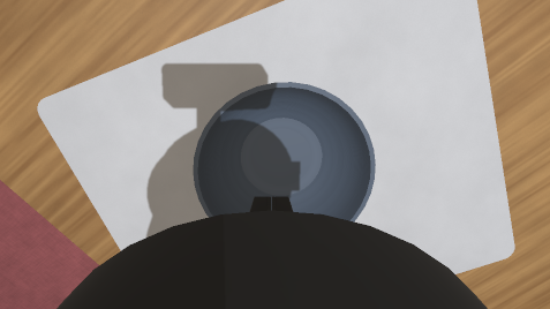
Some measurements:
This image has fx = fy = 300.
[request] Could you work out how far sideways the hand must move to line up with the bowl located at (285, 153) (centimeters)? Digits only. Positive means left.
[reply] -1.1
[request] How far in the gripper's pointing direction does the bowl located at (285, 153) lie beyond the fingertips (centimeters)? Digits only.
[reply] 9.9
